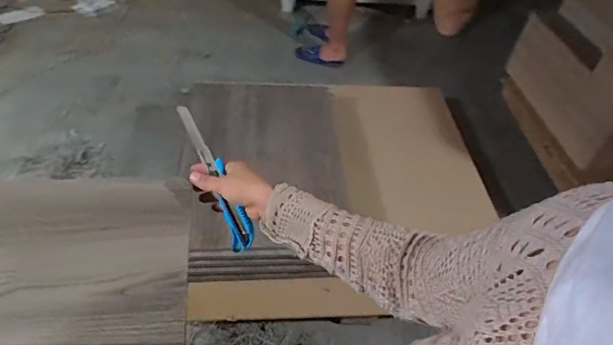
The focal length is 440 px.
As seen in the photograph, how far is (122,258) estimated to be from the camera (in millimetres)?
518

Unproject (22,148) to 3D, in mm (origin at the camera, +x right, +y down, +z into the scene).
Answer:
(-1332, -112, 2049)

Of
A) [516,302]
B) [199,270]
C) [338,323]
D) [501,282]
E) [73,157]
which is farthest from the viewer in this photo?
[73,157]

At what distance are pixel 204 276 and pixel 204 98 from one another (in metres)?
0.896

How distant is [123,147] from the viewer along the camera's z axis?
2069mm

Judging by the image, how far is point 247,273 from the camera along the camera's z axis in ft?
4.482

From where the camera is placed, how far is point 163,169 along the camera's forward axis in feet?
6.743

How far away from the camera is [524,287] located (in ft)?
0.875

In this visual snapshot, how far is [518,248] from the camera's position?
0.297 m

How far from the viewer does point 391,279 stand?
1.518 ft

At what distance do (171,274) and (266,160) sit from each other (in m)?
1.629

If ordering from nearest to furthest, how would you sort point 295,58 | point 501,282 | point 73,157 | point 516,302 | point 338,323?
point 516,302
point 501,282
point 338,323
point 73,157
point 295,58

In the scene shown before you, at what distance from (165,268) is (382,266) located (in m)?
0.254

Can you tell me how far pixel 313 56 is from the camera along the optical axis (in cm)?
288.1

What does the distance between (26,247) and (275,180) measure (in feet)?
5.451

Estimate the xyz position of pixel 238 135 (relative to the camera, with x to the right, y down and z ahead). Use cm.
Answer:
(-32.3, -17.4, 208.2)

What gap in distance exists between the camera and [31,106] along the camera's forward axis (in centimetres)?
203.1

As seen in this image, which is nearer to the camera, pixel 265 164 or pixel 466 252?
pixel 466 252

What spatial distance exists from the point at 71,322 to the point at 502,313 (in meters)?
0.427

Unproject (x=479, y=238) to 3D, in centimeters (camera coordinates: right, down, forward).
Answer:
(13.9, 5.3, 35.2)

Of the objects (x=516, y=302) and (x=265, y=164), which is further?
(x=265, y=164)

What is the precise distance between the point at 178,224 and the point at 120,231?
69mm

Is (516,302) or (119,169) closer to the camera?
(516,302)
